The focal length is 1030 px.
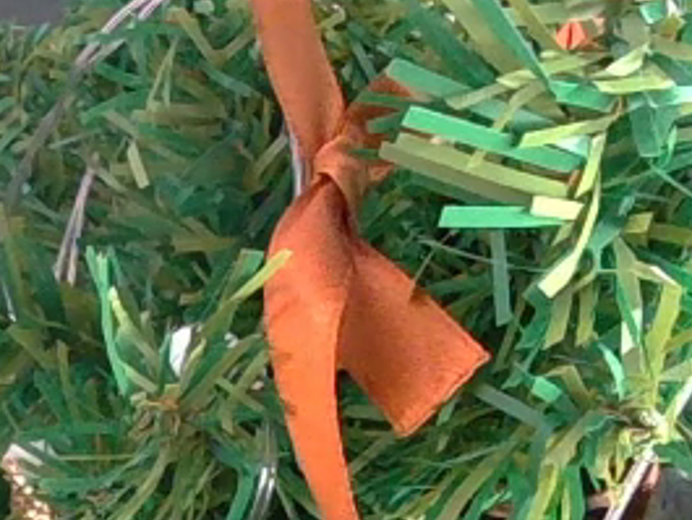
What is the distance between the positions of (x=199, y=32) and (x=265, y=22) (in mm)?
13

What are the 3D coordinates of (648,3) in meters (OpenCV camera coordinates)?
(0.029, -0.025, 0.106)

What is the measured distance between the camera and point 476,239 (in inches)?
5.04

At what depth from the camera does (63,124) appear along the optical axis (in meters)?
0.196

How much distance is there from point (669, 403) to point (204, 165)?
7.3 centimetres

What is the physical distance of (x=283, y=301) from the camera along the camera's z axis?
12.4 centimetres

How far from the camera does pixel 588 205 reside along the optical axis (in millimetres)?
115

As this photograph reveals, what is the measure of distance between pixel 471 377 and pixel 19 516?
0.104 meters

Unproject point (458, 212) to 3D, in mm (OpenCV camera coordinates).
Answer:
(11, -5, 110)

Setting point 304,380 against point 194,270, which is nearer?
point 304,380

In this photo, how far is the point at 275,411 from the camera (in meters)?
0.130

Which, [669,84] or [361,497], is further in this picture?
[361,497]

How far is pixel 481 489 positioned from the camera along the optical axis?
12.1 centimetres

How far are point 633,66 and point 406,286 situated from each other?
0.127ft

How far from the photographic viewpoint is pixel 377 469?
130 millimetres

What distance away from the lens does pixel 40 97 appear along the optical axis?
0.212 m

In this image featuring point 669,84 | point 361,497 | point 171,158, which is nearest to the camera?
point 669,84

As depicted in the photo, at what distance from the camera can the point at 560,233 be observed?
117 mm

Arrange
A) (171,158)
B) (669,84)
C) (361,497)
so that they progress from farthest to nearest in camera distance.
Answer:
(171,158) > (361,497) > (669,84)

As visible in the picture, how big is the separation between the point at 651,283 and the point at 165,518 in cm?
6.5

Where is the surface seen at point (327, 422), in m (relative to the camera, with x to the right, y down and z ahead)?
(-0.002, 0.017, 0.112)

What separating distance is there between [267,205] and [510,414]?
55 mm
